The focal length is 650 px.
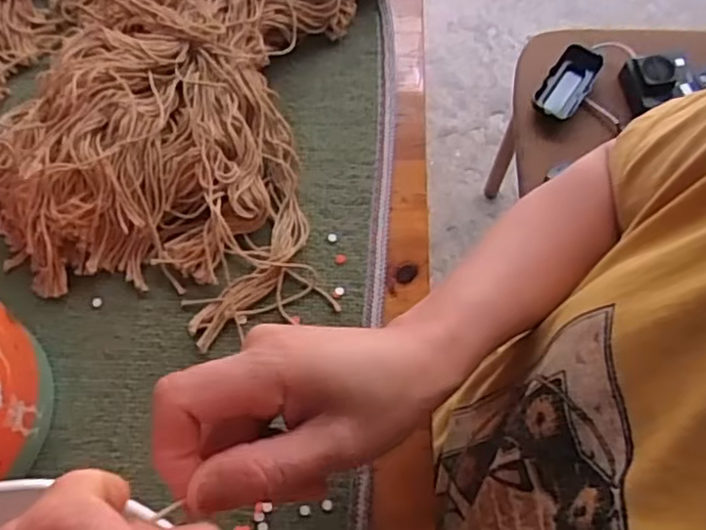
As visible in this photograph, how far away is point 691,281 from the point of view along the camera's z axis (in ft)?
0.827

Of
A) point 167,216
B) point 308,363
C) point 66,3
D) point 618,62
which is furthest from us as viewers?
point 618,62

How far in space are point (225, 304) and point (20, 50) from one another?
241 mm

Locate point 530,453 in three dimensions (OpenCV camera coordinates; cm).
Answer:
(8.0, 8.5, 29.6)

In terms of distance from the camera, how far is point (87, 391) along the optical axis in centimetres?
37.3

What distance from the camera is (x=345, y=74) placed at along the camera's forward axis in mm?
462

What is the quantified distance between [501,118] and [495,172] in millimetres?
173

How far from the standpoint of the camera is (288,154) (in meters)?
0.423

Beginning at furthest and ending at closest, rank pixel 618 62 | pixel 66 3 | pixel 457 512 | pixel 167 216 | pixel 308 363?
1. pixel 618 62
2. pixel 66 3
3. pixel 167 216
4. pixel 457 512
5. pixel 308 363

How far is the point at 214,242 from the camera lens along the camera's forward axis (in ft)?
1.303

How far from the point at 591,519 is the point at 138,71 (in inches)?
13.60

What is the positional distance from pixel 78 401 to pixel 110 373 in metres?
0.023

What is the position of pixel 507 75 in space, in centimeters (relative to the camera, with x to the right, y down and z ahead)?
(31.4, -38.5, 133.4)

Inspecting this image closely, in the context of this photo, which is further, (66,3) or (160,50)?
(66,3)

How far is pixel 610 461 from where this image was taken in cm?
26.2

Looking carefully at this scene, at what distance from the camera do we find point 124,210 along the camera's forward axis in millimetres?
388

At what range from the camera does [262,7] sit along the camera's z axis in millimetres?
443

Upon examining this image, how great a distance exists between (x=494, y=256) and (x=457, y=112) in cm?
100.8

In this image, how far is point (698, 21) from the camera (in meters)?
1.419

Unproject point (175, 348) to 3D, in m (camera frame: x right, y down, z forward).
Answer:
(-0.104, 0.049, 0.382)

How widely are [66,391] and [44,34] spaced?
10.09 inches

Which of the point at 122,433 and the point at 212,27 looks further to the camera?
the point at 212,27
